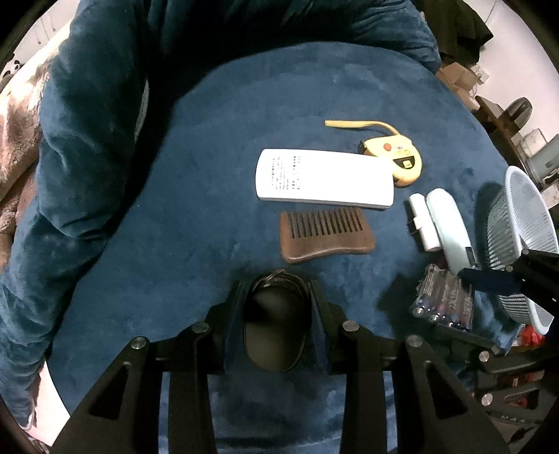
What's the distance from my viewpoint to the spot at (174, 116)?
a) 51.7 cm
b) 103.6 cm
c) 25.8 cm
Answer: c) 25.8 cm
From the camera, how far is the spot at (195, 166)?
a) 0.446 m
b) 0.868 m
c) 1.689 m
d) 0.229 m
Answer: d) 0.229 m
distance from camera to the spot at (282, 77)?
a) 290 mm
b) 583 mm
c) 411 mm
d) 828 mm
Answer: a) 290 mm
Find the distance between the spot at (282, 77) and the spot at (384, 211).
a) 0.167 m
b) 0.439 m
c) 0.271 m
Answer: c) 0.271 m
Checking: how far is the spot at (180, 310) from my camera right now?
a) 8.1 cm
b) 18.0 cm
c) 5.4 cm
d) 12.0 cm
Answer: b) 18.0 cm
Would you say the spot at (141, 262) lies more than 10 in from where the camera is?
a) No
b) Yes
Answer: a) No
